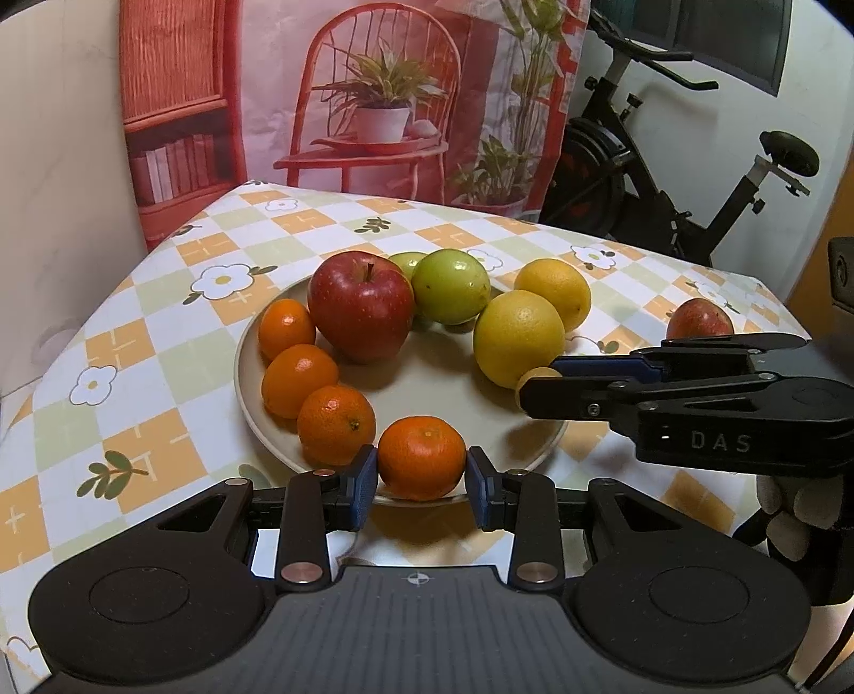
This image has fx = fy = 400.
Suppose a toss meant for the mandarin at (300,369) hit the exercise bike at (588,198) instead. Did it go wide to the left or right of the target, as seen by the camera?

Right

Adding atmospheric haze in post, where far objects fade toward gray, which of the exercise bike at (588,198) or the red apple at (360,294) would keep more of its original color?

The red apple

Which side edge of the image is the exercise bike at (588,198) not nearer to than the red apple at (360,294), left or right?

Left

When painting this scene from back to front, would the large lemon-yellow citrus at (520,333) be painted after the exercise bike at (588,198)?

Yes

